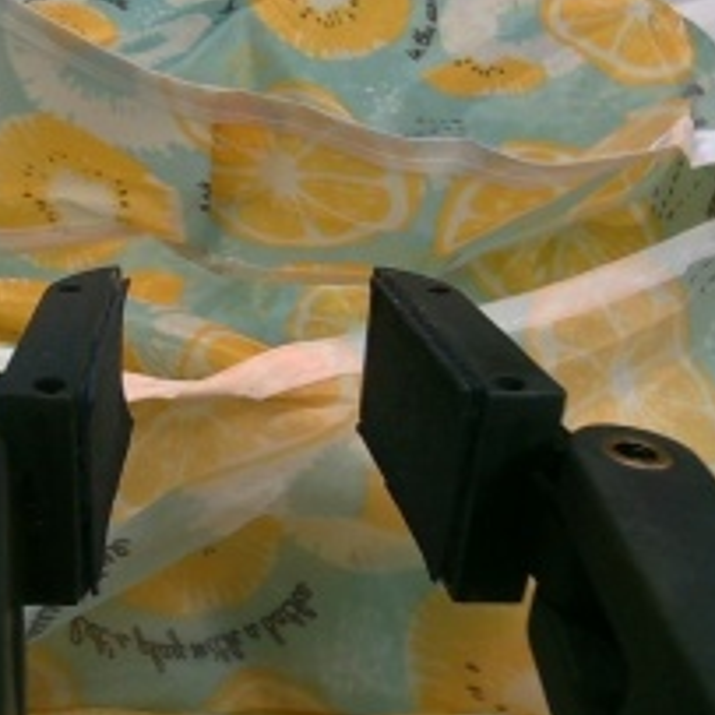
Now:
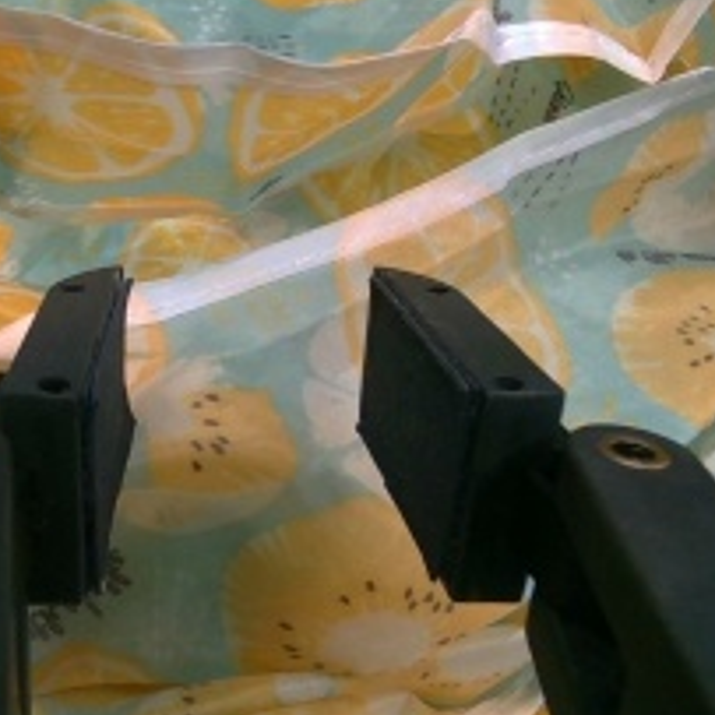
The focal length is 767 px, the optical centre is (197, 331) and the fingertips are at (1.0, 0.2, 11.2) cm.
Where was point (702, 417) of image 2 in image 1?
out of view
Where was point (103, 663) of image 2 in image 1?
[282, 690]
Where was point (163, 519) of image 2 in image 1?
[355, 558]
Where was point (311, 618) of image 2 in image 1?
[499, 662]
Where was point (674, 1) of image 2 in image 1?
out of view
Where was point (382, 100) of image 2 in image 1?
[570, 191]
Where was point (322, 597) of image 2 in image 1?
[513, 642]
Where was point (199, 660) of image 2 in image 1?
[378, 694]
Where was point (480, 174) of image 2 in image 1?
[662, 258]
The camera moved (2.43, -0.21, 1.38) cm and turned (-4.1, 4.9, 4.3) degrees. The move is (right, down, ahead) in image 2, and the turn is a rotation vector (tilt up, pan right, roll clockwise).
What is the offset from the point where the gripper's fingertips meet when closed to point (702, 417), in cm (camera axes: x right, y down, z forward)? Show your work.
Same point in image 1: out of view, so can't triangulate
Depth by eye ≈ 13.5 cm
Right of the camera = (x − centre x) × depth ÷ focal length = (702 − 197) × 13.5 ÷ 767 = 8.9 cm
Down from the camera = (y − centre y) × depth ÷ focal length = (417 − 331) × 13.5 ÷ 767 = 1.5 cm
From the fingertips = (right, down, depth) − fingertips = (8.9, 1.5, 13.5) − (1.0, 0.2, 11.2) = (7.9, 1.3, 2.3) cm
Would the fingertips close on that exact spot? no
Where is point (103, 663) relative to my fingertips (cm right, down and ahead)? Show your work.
Same point in image 1: (282, 690)
Lens distortion: small
Corrected for the turn = (282, 690) rotated by (4.1, -4.9, -4.3) degrees = (238, 618)
Shift in x = 238 − 103 = 135 px
Pixels from centre = 238 − 197 = 41 px
Depth = (focal length × move right − pixels from centre × move ahead) ÷ shift = (767 × 2.43 − 41 × 1.38) ÷ 135 = (1863.81 − 56.58) ÷ 135 = 1807.23 ÷ 135 = 13.4 cm
Right of the camera = (x − centre x) × depth ÷ focal length = (103 − 197) × 13.4 ÷ 767 = -1.6 cm
Down from the camera = (y − centre y) × depth ÷ focal length = (663 − 331) × 13.4 ÷ 767 = 5.8 cm
From the fingertips = (right, down, depth) − fingertips = (-1.6, 5.8, 13.4) − (1.0, 0.2, 11.2) = (-2.6, 5.6, 2.2) cm
Would the fingertips close on that exact spot? no
